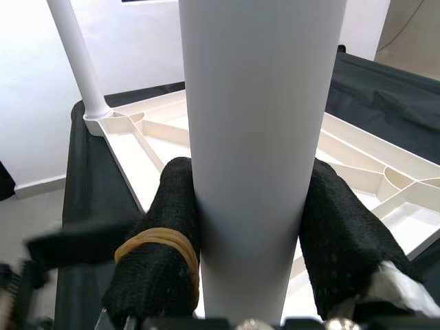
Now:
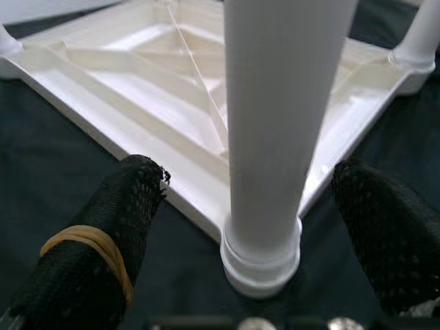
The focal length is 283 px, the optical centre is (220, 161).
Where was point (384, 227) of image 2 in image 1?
on the gripper
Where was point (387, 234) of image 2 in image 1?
on the gripper
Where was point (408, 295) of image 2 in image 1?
on the gripper
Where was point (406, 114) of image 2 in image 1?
out of view
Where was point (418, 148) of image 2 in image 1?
out of view
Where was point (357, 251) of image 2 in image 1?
on the gripper
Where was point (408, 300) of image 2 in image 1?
on the gripper
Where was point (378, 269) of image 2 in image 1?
on the gripper
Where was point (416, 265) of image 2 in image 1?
on the gripper
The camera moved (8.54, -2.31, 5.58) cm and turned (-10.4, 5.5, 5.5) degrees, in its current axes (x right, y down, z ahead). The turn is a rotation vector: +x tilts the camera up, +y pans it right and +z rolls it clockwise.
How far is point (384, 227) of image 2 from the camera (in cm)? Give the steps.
Same point in image 1: it moves with the camera, so can't triangulate
Depth by eye ≈ 7.1 cm
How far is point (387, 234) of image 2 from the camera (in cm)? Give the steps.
Same point in image 1: it moves with the camera, so can't triangulate
Depth by eye ≈ 7.0 cm
